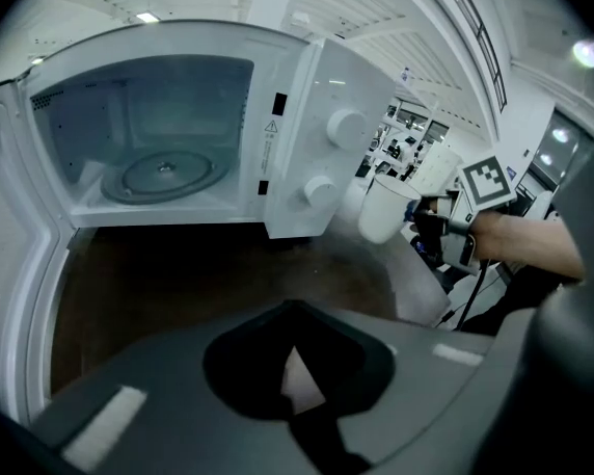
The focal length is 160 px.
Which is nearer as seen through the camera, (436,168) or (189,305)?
(189,305)

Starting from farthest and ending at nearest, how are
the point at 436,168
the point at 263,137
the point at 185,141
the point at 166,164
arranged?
the point at 436,168
the point at 185,141
the point at 166,164
the point at 263,137

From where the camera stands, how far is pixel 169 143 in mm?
265

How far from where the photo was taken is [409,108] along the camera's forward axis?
3.686m

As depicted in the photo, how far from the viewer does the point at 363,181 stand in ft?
6.131

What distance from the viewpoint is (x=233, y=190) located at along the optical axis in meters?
0.225

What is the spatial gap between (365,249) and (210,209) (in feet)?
0.914

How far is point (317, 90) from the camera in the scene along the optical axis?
0.344 ft

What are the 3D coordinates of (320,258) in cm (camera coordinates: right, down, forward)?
(3.7, 3.3, 24.9)

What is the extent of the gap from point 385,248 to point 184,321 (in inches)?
14.46

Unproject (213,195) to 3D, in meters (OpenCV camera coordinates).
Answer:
(-0.123, -0.060, 0.209)

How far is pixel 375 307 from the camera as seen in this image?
21.3 cm

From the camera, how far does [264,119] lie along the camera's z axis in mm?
133

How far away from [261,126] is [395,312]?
12.27 inches

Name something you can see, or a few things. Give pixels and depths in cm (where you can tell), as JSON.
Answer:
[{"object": "knob panel", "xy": [327, 153], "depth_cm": 15.2}, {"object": "glass turntable", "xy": [161, 175]}]

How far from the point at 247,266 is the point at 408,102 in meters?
2.600

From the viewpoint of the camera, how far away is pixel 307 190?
0.175 metres

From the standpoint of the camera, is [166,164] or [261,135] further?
[166,164]
